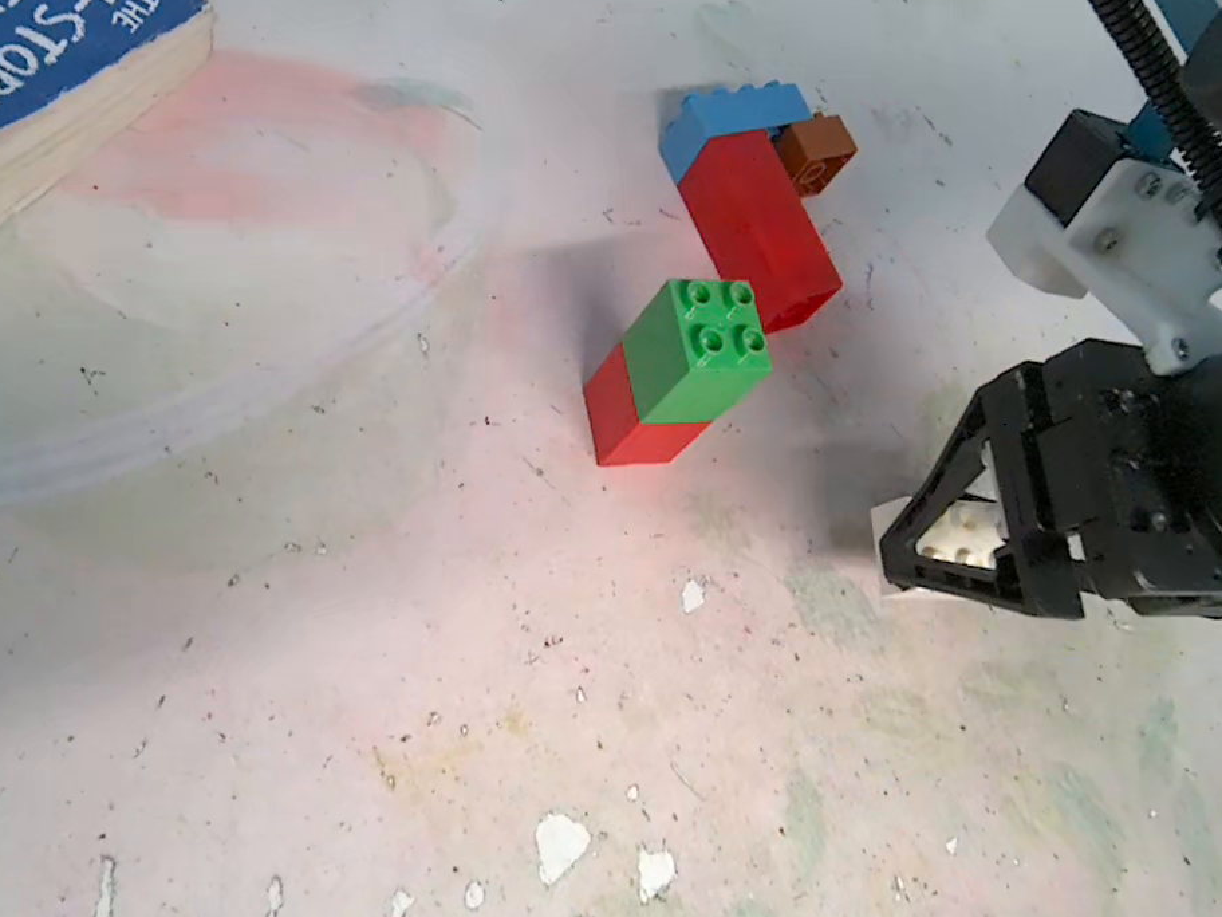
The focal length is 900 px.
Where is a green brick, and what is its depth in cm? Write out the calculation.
Location: (698, 357)
Opposite edges: (628, 363), (763, 336)
Size in pixels = √((763 − 628)² + (363 − 336)²) = 138 px
True size ≈ 4.7 cm
Depth = focal length × true size / size in pixels = 900 × 4.7 / 138 = 30.7 cm
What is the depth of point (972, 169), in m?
0.495
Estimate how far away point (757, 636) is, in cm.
34.8
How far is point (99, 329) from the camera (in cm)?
29.8
